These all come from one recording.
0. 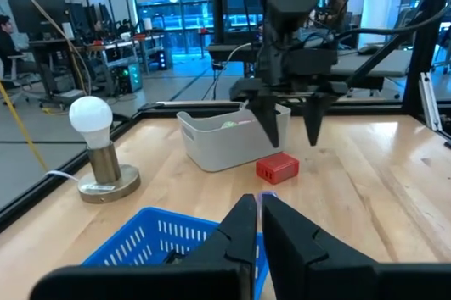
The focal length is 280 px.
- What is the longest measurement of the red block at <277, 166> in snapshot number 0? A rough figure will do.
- 0.08 metres
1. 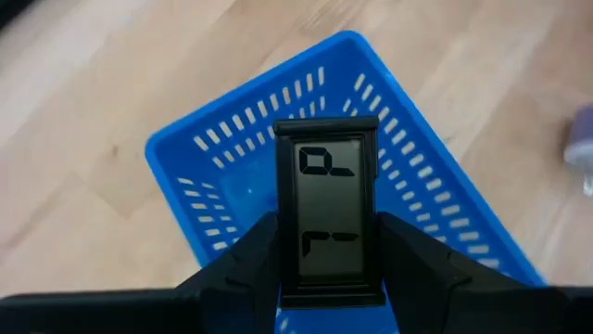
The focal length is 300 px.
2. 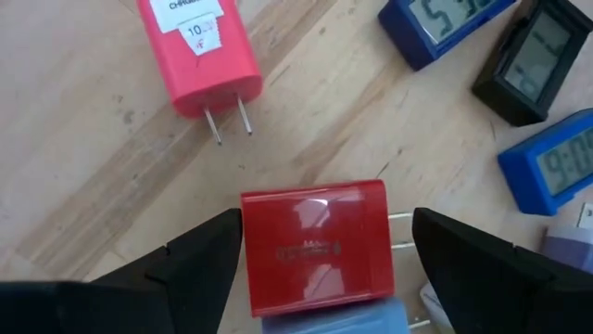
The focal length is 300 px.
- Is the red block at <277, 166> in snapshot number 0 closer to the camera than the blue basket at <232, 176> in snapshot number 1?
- no
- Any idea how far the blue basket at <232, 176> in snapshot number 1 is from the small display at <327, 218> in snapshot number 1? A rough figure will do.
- 0.12 metres
